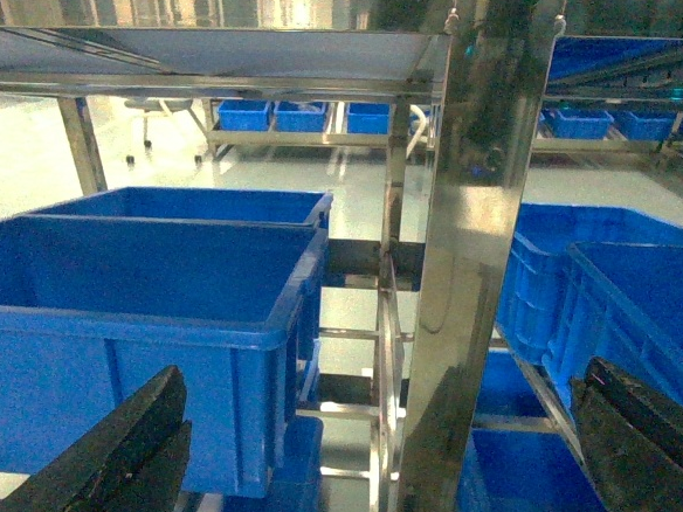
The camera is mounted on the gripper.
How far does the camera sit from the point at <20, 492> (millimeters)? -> The camera is 64 millimeters from the point at <20, 492>.
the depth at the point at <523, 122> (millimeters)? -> Looks like 181 millimeters.
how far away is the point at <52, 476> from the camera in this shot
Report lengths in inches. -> The depth is 2.6 inches.
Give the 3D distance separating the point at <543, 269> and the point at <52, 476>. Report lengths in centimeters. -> Looks like 61.8 centimeters.
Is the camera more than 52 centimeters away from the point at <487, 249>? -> Nope
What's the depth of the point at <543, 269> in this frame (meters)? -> I'd estimate 0.605 meters.
